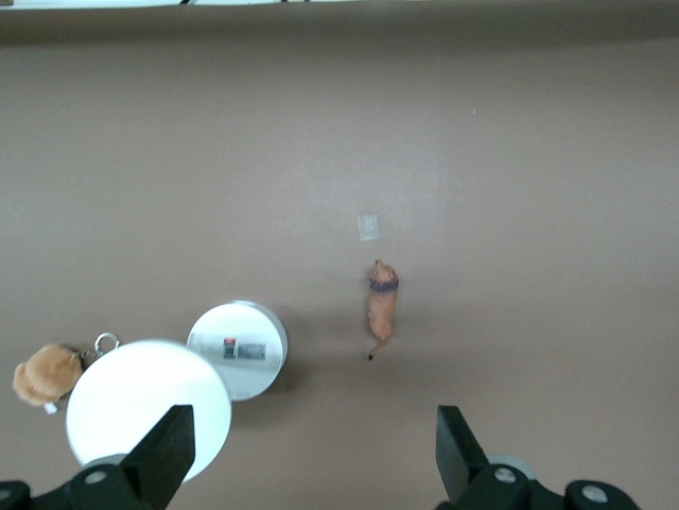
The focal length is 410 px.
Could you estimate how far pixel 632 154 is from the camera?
0.507 metres

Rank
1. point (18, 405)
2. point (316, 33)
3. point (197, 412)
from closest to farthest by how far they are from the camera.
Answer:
1. point (197, 412)
2. point (316, 33)
3. point (18, 405)

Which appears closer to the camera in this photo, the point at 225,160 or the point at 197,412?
the point at 197,412

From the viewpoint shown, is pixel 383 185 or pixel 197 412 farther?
pixel 383 185

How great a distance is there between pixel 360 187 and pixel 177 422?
0.415 m

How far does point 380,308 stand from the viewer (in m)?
0.491

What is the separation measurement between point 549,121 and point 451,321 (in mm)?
277

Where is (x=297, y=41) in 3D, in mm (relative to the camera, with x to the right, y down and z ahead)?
(-57, -272, 511)

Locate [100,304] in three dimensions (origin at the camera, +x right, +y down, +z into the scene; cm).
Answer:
(-31.7, 5.8, 53.3)

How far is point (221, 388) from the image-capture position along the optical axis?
1.042 feet

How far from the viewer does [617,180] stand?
509 millimetres

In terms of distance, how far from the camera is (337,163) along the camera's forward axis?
0.517 metres

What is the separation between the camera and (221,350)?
502mm

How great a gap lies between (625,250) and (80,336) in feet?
2.330

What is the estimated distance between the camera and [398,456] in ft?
1.750

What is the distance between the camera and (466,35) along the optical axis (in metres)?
0.505

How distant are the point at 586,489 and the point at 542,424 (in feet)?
1.636
